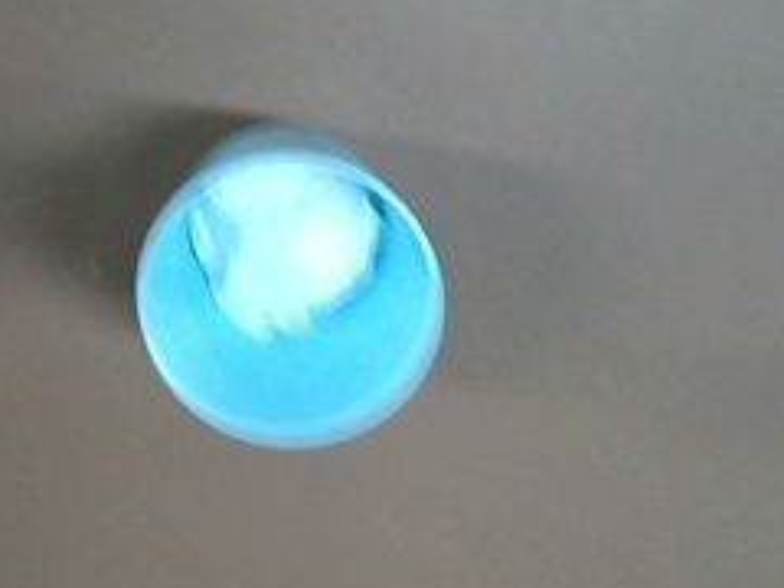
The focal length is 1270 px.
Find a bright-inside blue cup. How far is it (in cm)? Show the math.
Pixel: (325, 387)
Opposite edges: (184, 403), (394, 193)
Size in pixels = √((394 − 184)² + (403 − 193)²) = 297 px
Real size ≈ 8.5 cm
Depth = focal length × real size / size in pixels = 1270 × 8.5 / 297 = 36.3 cm
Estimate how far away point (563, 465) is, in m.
0.417
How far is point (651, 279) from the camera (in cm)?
39.7
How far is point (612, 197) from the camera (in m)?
0.390
